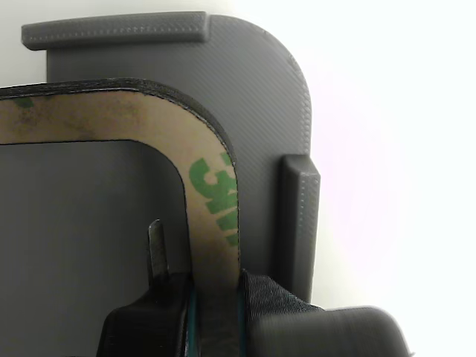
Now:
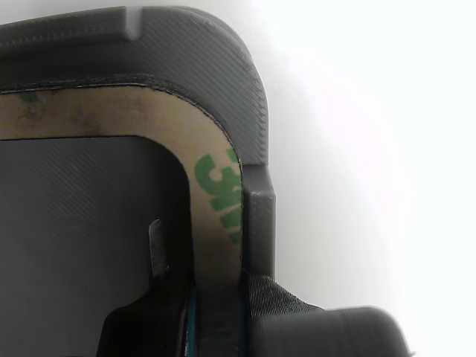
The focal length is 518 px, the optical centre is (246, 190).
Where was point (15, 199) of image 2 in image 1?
[76, 178]
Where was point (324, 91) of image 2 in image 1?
[352, 101]
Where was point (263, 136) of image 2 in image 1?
[307, 130]
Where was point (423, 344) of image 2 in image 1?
[430, 337]
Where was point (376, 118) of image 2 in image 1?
[395, 126]
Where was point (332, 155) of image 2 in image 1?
[357, 157]
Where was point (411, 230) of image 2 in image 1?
[423, 228]
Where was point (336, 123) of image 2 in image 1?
[361, 129]
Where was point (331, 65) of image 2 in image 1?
[358, 78]
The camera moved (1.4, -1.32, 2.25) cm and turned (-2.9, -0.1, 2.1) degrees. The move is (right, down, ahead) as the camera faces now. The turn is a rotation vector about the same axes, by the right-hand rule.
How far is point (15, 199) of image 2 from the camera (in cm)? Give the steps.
Match in image 1: (76, 178)
Lens distortion: too large to triangulate
Estimated depth ≈ 14.4 cm
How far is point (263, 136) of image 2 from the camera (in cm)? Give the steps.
Match in image 1: (307, 130)
Lens distortion: small
With the camera's turn undone = (307, 130) rotated by (2.9, 0.1, -2.1) degrees = (306, 101)
Parallax in x = 306 - 263 = 43 px
Pixels from centre = 306 - 246 = 60 px
Depth = (focal length · move right - pixels from centre · move ahead) / parallax = (518 · 1.4 - 60 · 2.25) / 43 = (725.2 - 135) / 43 = 590.2 / 43 = 13.7 cm
